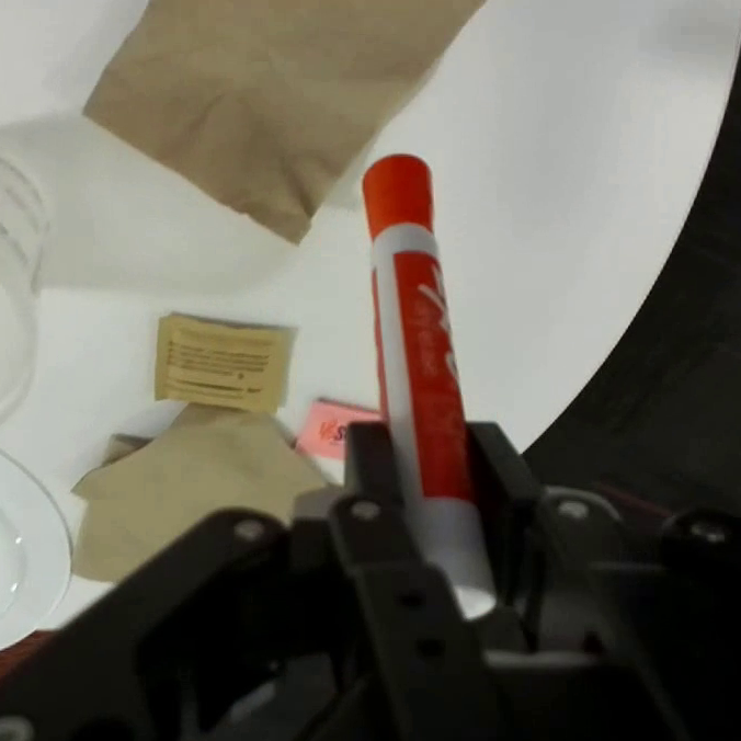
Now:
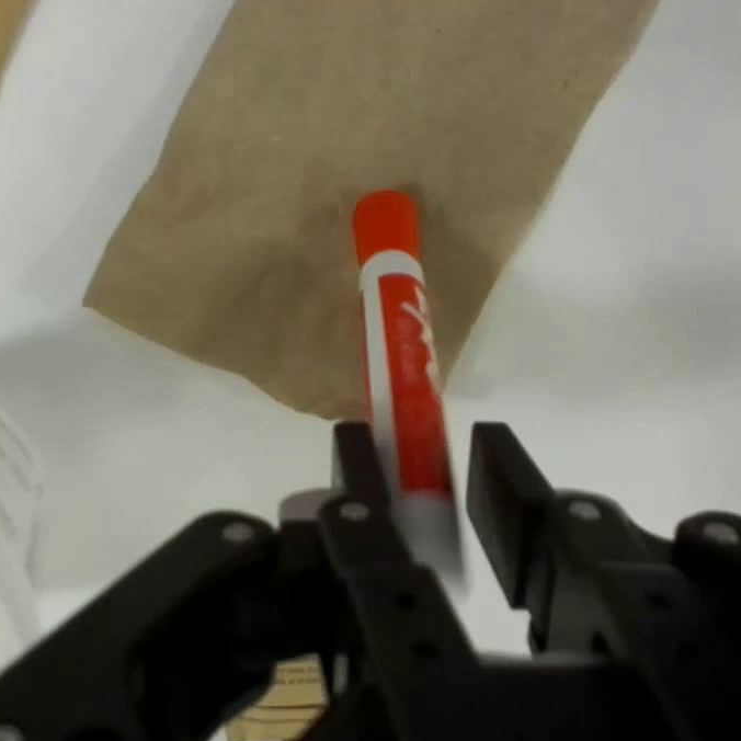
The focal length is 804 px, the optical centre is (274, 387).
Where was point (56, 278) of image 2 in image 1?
[69, 84]
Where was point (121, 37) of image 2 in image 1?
out of view
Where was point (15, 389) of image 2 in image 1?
[37, 155]
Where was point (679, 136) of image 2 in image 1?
[540, 43]
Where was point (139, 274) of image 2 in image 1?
[123, 95]
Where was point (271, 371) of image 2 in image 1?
[206, 174]
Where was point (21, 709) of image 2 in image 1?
on the gripper
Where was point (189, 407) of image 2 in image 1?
[152, 185]
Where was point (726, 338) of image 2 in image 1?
[545, 198]
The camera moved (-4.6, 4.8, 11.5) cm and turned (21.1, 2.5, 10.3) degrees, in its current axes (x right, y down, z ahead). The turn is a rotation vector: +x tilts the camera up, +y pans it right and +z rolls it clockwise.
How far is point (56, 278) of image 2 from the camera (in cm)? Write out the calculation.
In image 1: (69, 84)
Lens distortion: small
With the camera's turn undone = (69, 84) rotated by (-21.1, -2.5, -10.3) degrees = (21, 432)
Disparity in y = 432 − 278 = 154 px
Pixels from centre = 432 − 387 = 45 px
Depth = (focal length × move down − pixels from centre × move ahead) ÷ disparity = (804 × 4.8 − 45 × 11.5) ÷ 154 = (3859.2 − 517.5) ÷ 154 = 3341.7 ÷ 154 = 21.7 cm
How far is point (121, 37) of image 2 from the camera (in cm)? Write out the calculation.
In image 1: out of view, so can't triangulate
Estimated depth ≈ 20.9 cm
